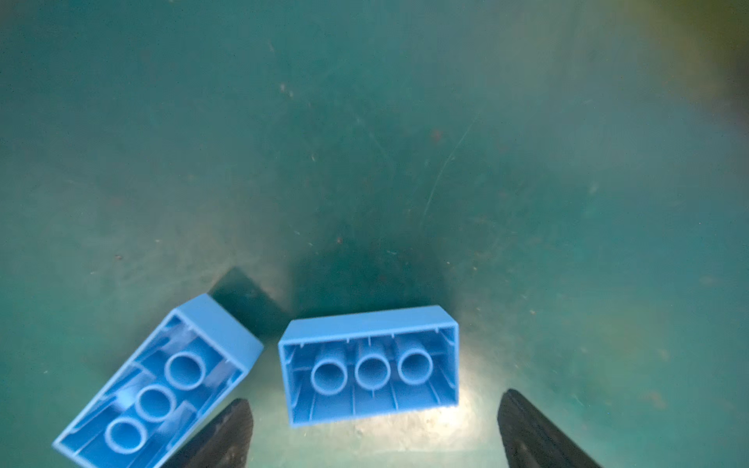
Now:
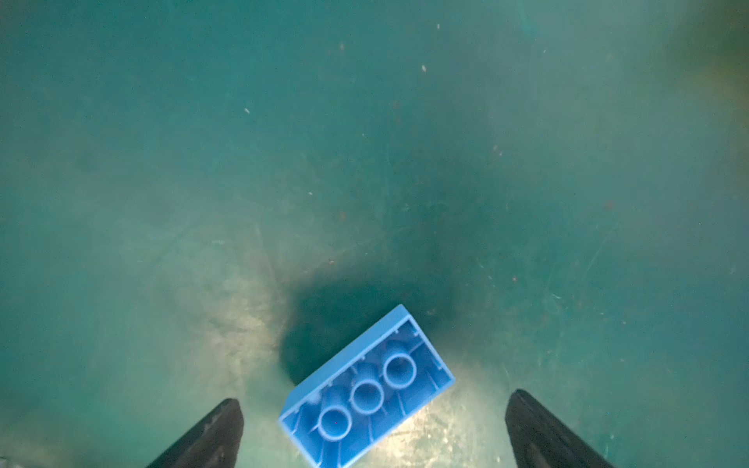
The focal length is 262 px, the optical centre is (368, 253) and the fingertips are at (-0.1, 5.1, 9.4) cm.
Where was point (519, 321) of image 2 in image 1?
[354, 286]
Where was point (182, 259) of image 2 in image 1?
out of view
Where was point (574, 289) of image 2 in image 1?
[411, 241]
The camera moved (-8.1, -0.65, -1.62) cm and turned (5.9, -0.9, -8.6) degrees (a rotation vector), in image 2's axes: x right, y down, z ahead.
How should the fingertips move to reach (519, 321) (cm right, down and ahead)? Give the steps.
Match in image 1: (354, 286)
Lens distortion: small
Without the rotation = (354, 286) rotated by (-5.9, 0.9, 8.6) degrees = (351, 312)
Shift in x = 351 - 519 = -168 px
Pixels from centre = 351 - 368 = -17 px
Depth = (focal length * move right - pixels from centre * move ahead) / shift = (262 * (-8.1) - (-17) * (-1.62)) / (-168) = (-2122.2 - 27.54) / (-168) = -2149.74 / (-168) = 12.8 cm
Right of the camera: about 7.4 cm
Down from the camera: about 3.1 cm
From the fingertips = (right, down, depth) - fingertips = (7.4, 3.1, 12.8) - (-0.1, 5.1, 9.4) = (7.5, -2.0, 3.4) cm
Between the fingers? no
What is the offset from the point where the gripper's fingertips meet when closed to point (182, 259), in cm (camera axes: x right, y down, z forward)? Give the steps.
Match in image 1: out of view, so can't triangulate
Estimated depth: about 11.7 cm
Right of the camera = (x - centre x) * depth / focal length = (182 - 368) * 11.7 / 262 = -8.3 cm
Down from the camera = (y - centre y) * depth / focal length = (259 - 253) * 11.7 / 262 = 0.3 cm
From the fingertips = (right, down, depth) - fingertips = (-8.3, 0.3, 11.7) - (-0.1, 5.1, 9.4) = (-8.2, -4.8, 2.3) cm
Between the fingers? no
